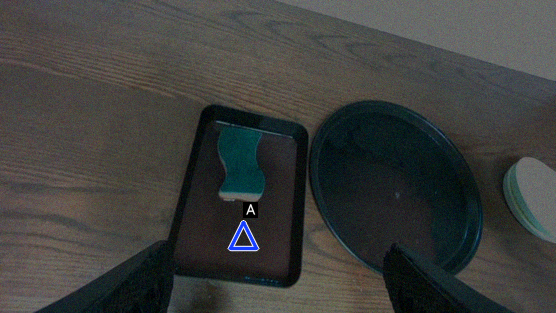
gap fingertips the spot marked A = 35 cm
